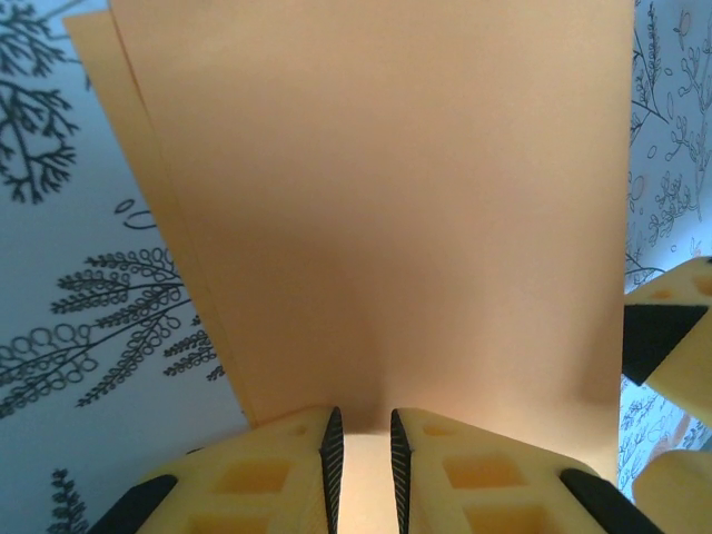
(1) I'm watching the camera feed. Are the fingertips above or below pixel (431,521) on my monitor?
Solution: In the image, the fingertips are above pixel (431,521).
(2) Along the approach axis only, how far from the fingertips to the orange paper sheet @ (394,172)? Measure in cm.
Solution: It's 1.5 centimetres.
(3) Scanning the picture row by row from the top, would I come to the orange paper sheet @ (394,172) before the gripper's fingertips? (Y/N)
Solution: Y.
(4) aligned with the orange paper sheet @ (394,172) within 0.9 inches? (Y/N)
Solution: N.
